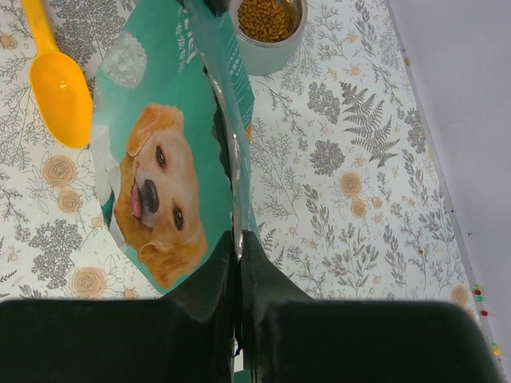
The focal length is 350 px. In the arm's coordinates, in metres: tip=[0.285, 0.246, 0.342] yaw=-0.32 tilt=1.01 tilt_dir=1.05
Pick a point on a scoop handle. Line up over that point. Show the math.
Scoop handle: at (39, 24)
Where the gripper would land: (169, 234)
Gap right in the picture ≈ -0.162 m
Gap up in the picture ≈ 0.254 m
Picture right, in the arm's axes = (cos(yaw), sin(yaw)) = (cos(-0.32), sin(-0.32)) = (0.949, -0.315)
Picture up, in the arm's axes = (-sin(yaw), cos(yaw)) = (0.315, 0.949)
Move = gap right × picture right + gap up × picture up = -0.162 × (0.949, -0.315) + 0.254 × (0.315, 0.949) = (-0.074, 0.292) m
New position = tip + move = (0.285, 0.246) + (-0.074, 0.292) = (0.211, 0.538) m
Distance to move = √((-0.074)² + 0.292²) = 0.301 m
Lined up to begin with (within 0.02 m)? 0.301 ≥ 0.02, so no
